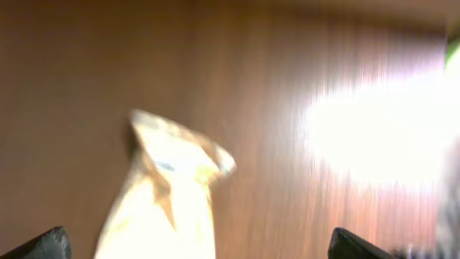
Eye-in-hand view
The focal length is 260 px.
Quick check: fingertips to the beige bag at pixel (x=155, y=254), along the approach axis, how far?
(A) 8.2 centimeters
(B) 39.4 centimeters
(C) 86.3 centimeters
(D) 18.0 centimeters
-> D
Which horizontal and vertical shift centers the end effector on the beige bag at pixel (x=155, y=254)?
(A) right 6.0 centimeters; up 20.3 centimeters
(B) right 6.0 centimeters; down 20.3 centimeters
(C) left 6.0 centimeters; up 20.3 centimeters
(D) left 6.0 centimeters; down 20.3 centimeters
-> D
